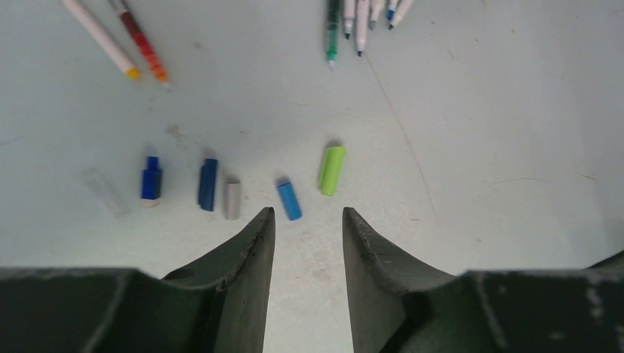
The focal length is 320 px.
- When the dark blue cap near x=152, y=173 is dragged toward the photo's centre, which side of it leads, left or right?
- right
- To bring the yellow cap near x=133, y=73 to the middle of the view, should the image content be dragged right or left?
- right
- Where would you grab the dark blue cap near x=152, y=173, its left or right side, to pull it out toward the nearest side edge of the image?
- left
